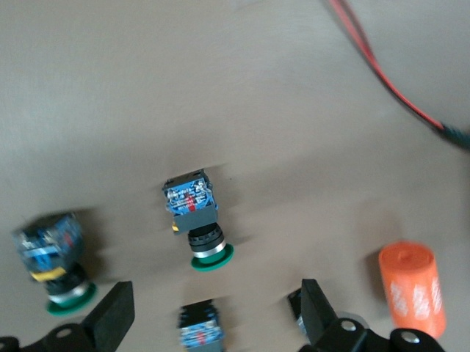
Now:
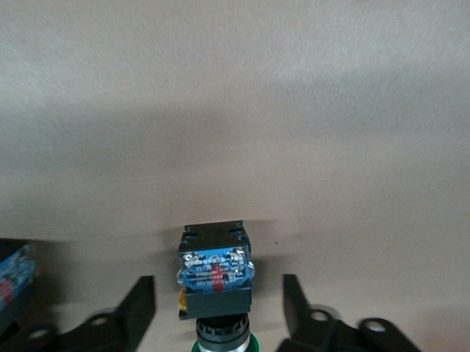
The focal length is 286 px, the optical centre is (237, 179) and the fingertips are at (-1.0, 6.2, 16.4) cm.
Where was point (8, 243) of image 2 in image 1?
[55, 216]
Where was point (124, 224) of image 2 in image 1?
[129, 186]
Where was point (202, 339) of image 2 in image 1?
[193, 246]
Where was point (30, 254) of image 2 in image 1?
[75, 218]
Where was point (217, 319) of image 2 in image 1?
[197, 230]
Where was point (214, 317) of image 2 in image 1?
[195, 228]
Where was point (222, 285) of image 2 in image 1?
[194, 206]
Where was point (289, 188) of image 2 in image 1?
[235, 145]
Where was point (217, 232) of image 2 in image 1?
[185, 177]
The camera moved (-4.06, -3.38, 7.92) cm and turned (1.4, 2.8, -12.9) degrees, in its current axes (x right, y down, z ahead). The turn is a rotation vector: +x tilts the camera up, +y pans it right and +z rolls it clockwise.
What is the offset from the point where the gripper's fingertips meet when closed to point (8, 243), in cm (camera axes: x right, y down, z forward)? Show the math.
Same point in image 1: (55, 216)
Lens distortion: small
Corrected for the turn = (55, 216) rotated by (-1.4, -2.8, 12.9) degrees = (30, 180)
Shift in y = 180 - 243 = -63 px
Pixels from centre = 180 - 179 = 1 px
Depth = (focal length * move down - pixels from centre * move ahead) / shift = (286 * (-3.38) - 1 * 7.92) / (-63) = (-966.68 - 7.92) / (-63) = -974.6 / (-63) = 15.5 cm
Right of the camera ≈ -12.6 cm
Down from the camera ≈ 3.5 cm
From the fingertips = (right, down, depth) - fingertips = (-12.6, 3.5, 15.5) - (-1.0, 6.2, 16.4) = (-11.6, -2.7, -0.9) cm
Between the fingers? no
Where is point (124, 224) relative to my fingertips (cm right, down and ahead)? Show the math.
Same point in image 1: (129, 186)
Lens distortion: small
Corrected for the turn = (129, 186) rotated by (-1.4, -2.8, 12.9) degrees = (113, 167)
Shift in y = 167 - 224 = -57 px
Pixels from centre = 167 - 179 = -12 px
Depth = (focal length * move down - pixels from centre * move ahead) / shift = (286 * (-3.38) - (-12) * 7.92) / (-57) = (-966.68 - (-95.04)) / (-57) = -871.64 / (-57) = 15.3 cm
Right of the camera = (x - centre x) * depth / focal length = (124 - 237) * 15.3 / 286 = -6.0 cm
Down from the camera = (y - centre y) * depth / focal length = (224 - 179) * 15.3 / 286 = 2.4 cm
From the fingertips = (right, down, depth) - fingertips = (-6.0, 2.4, 15.3) - (-1.0, 6.2, 16.4) = (-5.0, -3.8, -1.1) cm
Between the fingers? no
